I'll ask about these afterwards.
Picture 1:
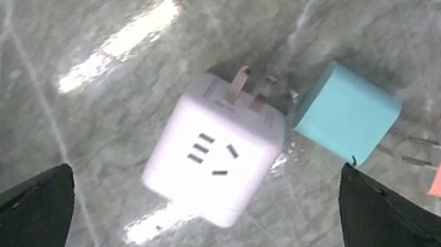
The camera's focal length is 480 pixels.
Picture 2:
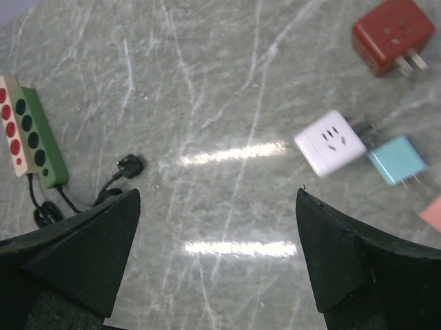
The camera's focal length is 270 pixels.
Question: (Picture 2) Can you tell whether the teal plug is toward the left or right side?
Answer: right

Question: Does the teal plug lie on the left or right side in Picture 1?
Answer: right

